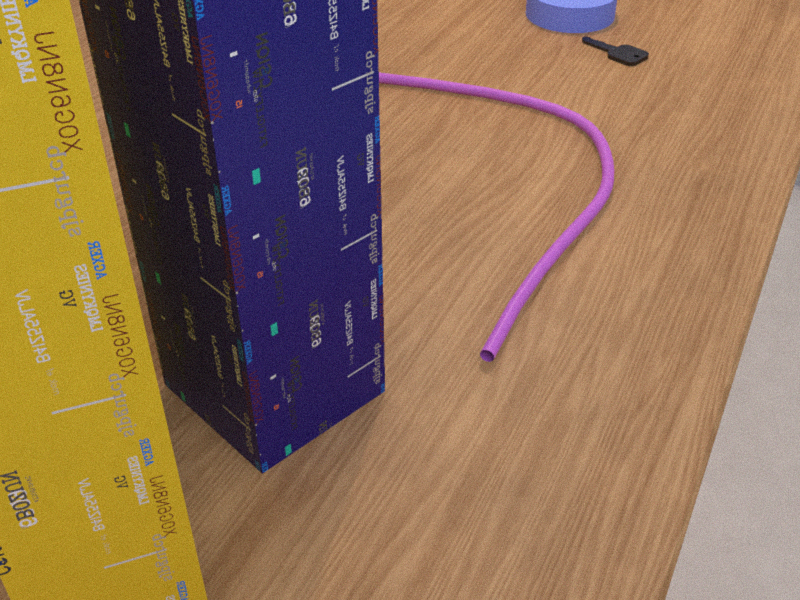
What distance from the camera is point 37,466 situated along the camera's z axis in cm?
25.5

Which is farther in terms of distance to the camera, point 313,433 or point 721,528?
point 721,528

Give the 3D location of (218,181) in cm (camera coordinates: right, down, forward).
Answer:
(-5.6, -3.6, 29.5)

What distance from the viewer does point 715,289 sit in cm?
47.1

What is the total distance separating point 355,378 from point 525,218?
169 millimetres

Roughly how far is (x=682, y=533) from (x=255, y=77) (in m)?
0.227

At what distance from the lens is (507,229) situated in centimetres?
51.1

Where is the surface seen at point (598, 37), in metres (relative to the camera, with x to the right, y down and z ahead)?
(0.145, -0.192, 0.698)

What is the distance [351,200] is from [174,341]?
101 mm

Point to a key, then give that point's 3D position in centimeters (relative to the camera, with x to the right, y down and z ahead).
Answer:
(619, 52), at (15.4, -17.4, 67.1)

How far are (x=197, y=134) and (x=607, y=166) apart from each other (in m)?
0.315

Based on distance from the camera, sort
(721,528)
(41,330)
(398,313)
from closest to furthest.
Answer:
1. (41,330)
2. (398,313)
3. (721,528)

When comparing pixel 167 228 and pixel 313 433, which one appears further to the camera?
pixel 313 433

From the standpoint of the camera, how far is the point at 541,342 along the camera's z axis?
1.449ft

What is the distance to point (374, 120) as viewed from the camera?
331 mm

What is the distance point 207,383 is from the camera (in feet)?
1.248

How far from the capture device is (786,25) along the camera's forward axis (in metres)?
0.713

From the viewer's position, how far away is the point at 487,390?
417mm
